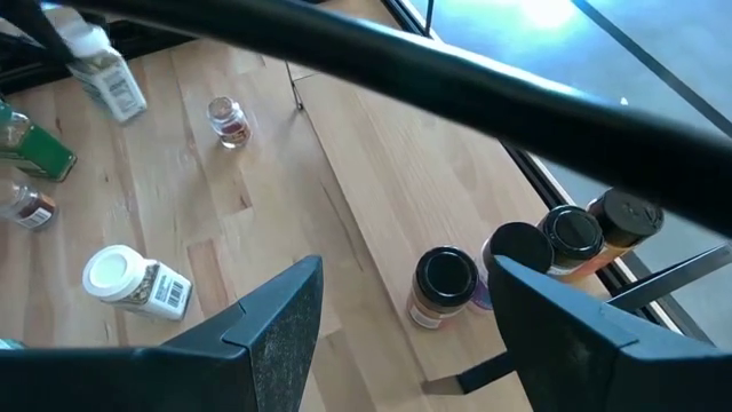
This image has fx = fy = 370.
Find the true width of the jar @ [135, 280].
About 4.8 centimetres, judging by the image.
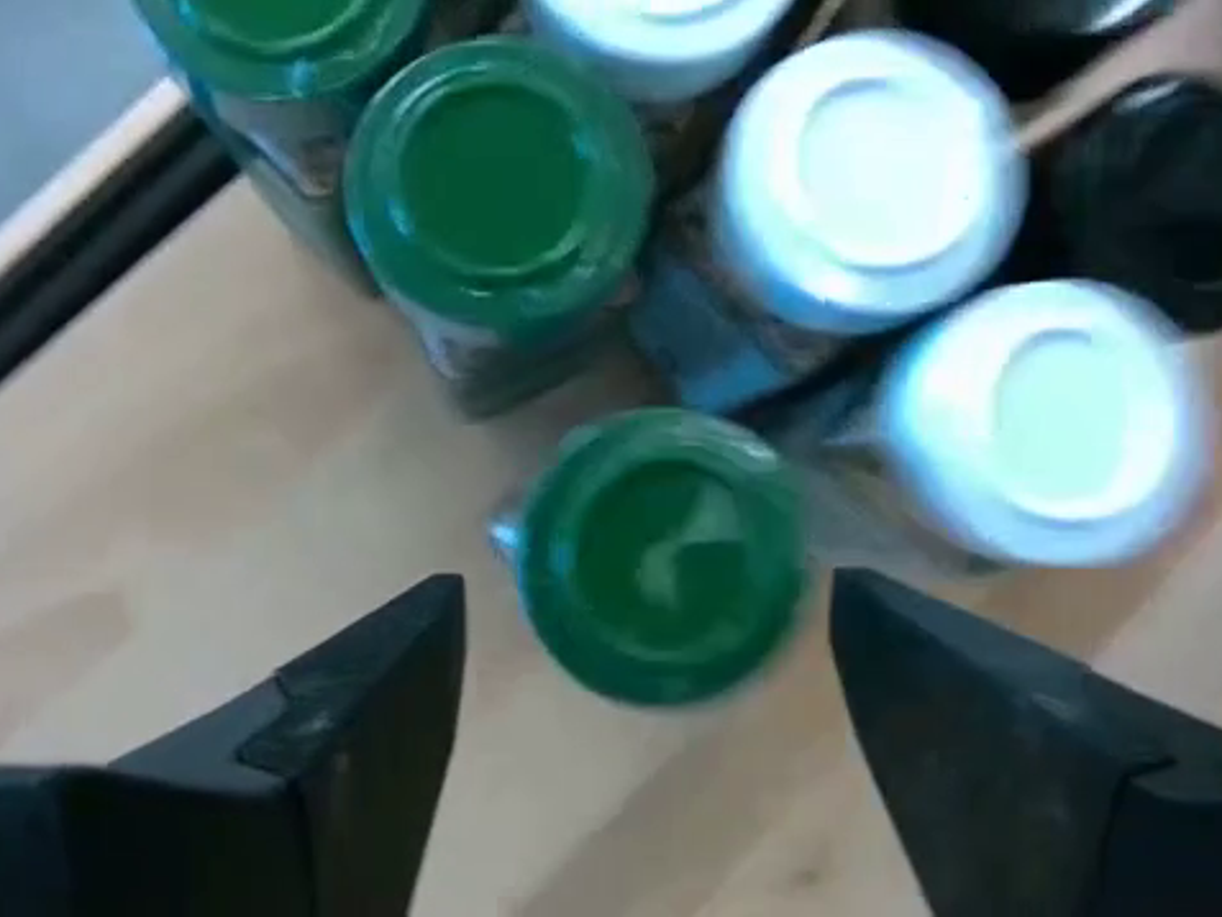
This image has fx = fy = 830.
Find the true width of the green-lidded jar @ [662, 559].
About 4.2 centimetres, judging by the image.
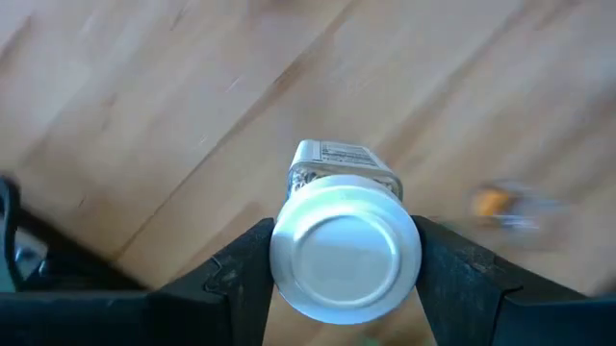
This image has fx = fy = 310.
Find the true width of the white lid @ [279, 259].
About 4.2 centimetres, judging by the image.
